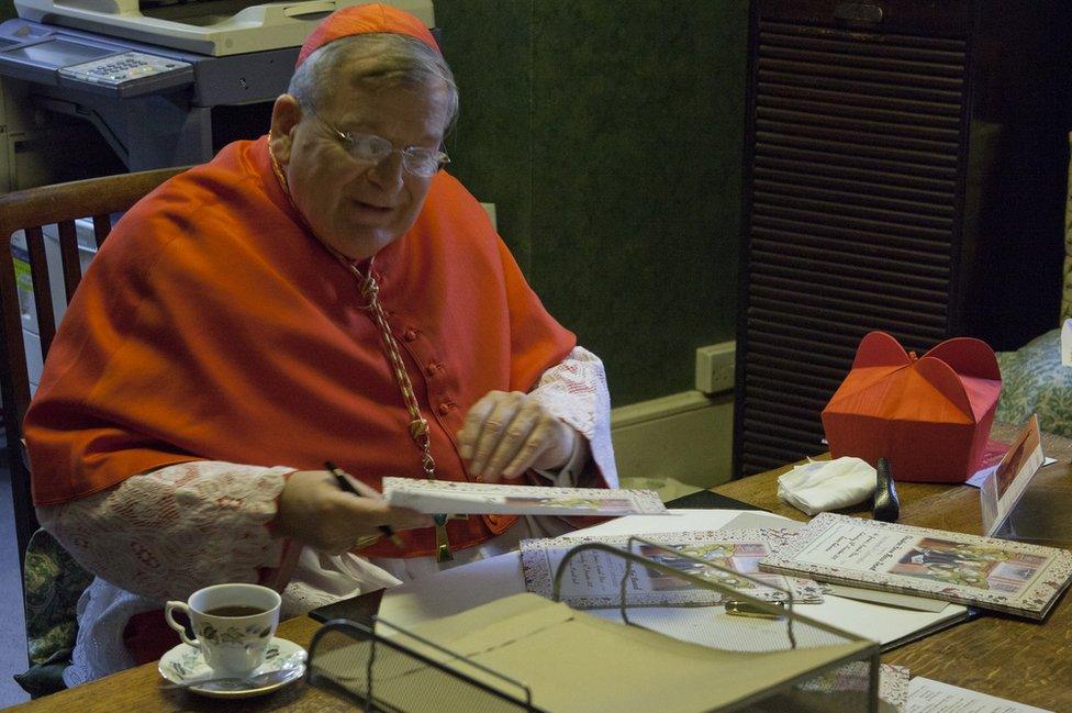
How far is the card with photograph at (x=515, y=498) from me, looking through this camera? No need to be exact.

83 inches from the camera.

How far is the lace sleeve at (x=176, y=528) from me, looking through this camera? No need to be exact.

90 inches from the camera.

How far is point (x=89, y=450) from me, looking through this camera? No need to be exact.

91 inches from the camera.

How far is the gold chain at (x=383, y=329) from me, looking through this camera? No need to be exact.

100 inches from the camera.

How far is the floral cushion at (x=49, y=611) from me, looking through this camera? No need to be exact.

100 inches from the camera.

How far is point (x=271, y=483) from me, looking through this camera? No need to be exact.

90 inches from the camera.

